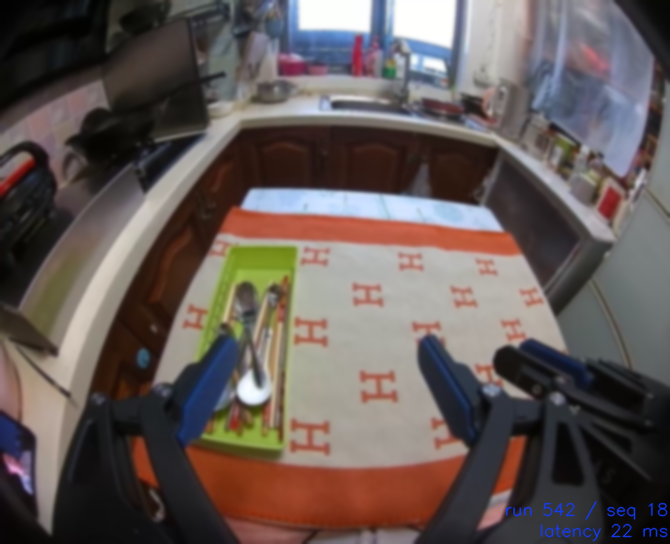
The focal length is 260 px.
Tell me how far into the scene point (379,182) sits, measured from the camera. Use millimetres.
Its depth is about 1052 mm.
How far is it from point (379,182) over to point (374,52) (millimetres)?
Estimated: 824 mm.
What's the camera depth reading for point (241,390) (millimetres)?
Approximately 262 mm.
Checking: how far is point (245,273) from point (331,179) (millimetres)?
Looks like 729 mm.
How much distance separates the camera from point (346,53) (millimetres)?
It's about 1130 mm away.
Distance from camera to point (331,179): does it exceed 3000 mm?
No.
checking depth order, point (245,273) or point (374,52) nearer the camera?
Point (245,273) is closest.
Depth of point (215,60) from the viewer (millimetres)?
Looks like 754 mm.
